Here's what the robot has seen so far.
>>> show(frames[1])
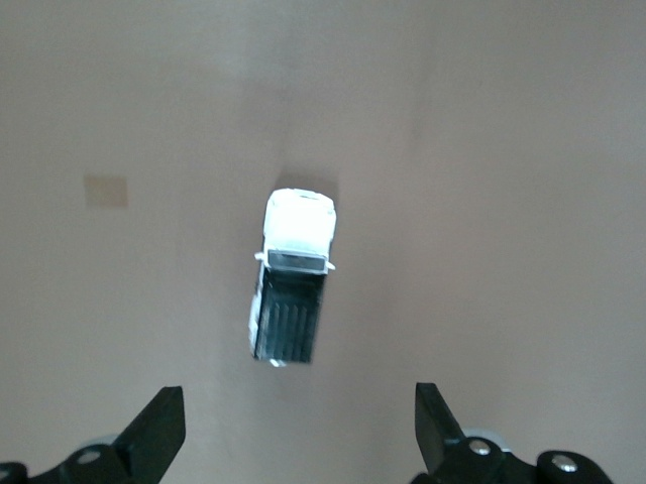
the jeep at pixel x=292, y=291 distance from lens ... 0.275 metres
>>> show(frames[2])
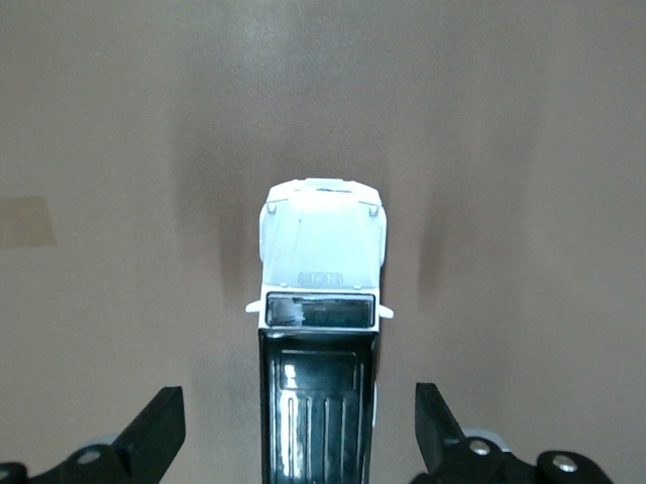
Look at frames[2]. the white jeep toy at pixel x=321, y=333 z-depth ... 0.139 metres
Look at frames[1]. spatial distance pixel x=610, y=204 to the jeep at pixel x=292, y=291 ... 0.286 metres
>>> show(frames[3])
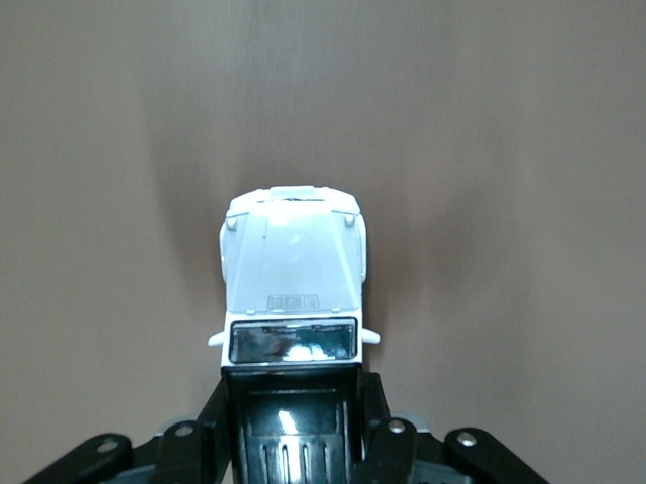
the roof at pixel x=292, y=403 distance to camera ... 0.119 metres
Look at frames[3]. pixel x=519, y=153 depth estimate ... 0.151 metres
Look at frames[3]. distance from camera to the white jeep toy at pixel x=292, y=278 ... 0.127 metres
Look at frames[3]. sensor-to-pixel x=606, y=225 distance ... 0.158 metres
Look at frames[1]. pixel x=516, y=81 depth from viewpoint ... 0.301 metres
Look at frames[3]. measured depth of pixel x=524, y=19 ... 0.141 metres
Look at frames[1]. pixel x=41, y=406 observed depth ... 0.319 metres
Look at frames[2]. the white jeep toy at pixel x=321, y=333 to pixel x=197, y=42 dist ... 0.129 metres
